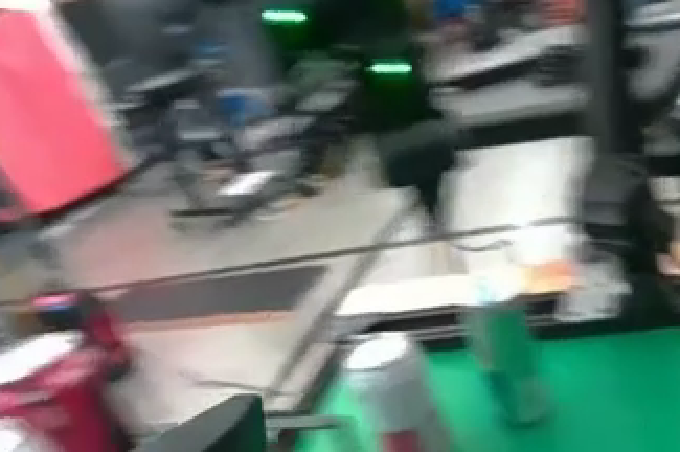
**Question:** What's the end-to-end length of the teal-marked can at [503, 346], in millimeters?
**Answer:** approx. 140 mm

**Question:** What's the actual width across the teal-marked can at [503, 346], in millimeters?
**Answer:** approx. 51 mm

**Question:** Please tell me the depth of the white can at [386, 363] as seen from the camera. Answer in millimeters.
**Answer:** approx. 558 mm

